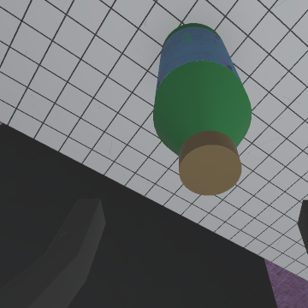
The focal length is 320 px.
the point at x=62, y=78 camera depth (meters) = 0.324
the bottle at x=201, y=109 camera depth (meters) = 0.168
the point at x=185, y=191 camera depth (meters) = 0.393
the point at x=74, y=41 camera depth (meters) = 0.304
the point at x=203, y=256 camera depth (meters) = 0.933
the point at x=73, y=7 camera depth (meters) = 0.288
